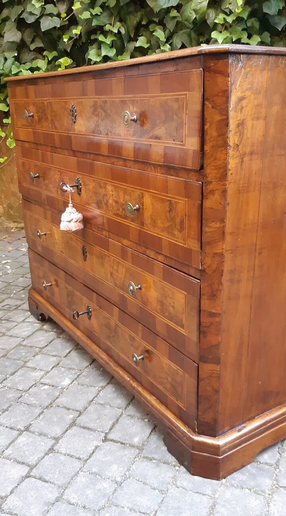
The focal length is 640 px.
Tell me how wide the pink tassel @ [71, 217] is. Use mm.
Roughly 68 millimetres.
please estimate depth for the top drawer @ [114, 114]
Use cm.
Roughly 175 centimetres.
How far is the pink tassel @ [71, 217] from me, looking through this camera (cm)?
Roughly 197 centimetres.
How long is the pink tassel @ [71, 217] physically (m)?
Roughly 0.13 metres.
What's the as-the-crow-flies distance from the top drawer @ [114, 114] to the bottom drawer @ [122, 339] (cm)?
Roughly 69 centimetres.
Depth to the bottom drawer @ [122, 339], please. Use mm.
Roughly 1999 millimetres.
